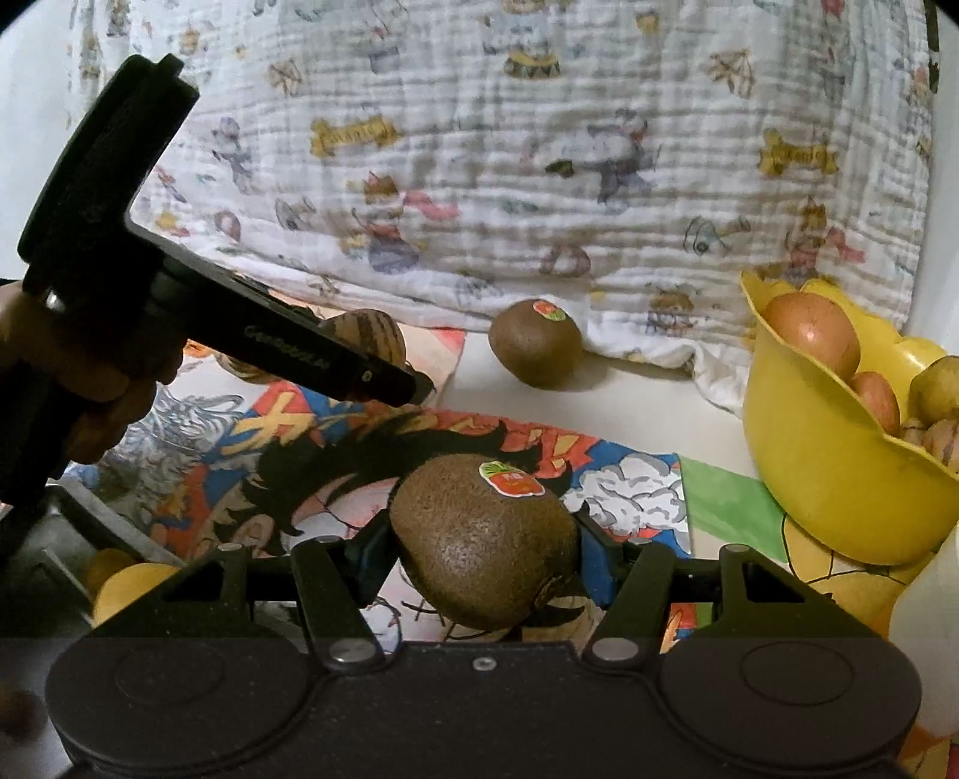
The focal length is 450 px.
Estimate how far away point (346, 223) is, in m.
0.308
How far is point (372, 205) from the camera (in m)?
0.296
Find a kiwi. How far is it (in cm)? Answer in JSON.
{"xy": [487, 555], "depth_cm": 11.0}
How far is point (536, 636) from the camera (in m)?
0.162
